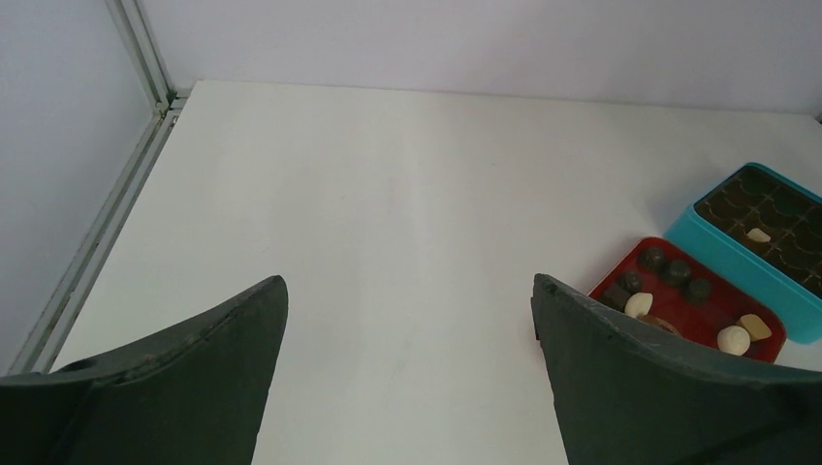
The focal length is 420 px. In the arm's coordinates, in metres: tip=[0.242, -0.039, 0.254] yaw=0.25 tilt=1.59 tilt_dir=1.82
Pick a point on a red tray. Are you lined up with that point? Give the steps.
Red tray: at (700, 320)
Going straight down, the gripper lands at: (382, 452)
Error right in the picture ≈ 0.340 m
Error up in the picture ≈ 0.137 m
Picture right, in the arm's axes = (cos(yaw), sin(yaw)) = (cos(0.25), sin(0.25)) = (0.969, 0.247)
Picture up, in the arm's axes = (-sin(yaw), cos(yaw)) = (-0.247, 0.969)
Move = error right × picture right + error up × picture up = 0.340 × (0.969, 0.247) + 0.137 × (-0.247, 0.969) = (0.296, 0.217) m
Goal = tip + move = (0.242, -0.039) + (0.296, 0.217) = (0.538, 0.178) m
Length of the move = √(0.296² + 0.217²) = 0.367 m
Lined up (within 0.02 m)? 0.367 ≥ 0.02, so no
